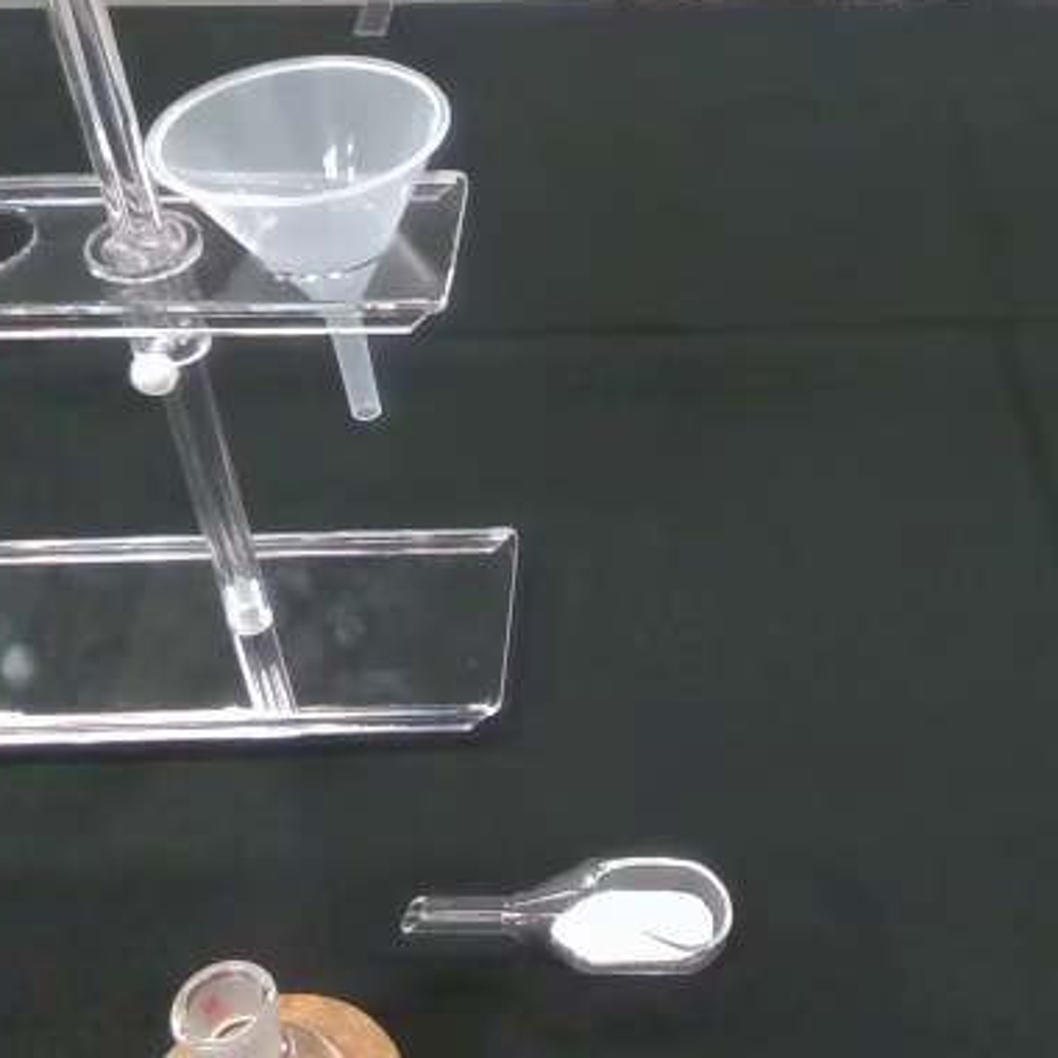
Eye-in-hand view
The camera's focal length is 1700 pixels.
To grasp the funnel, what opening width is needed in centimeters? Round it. Roughly 8 centimeters.
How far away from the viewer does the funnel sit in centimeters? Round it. Roughly 54 centimeters.
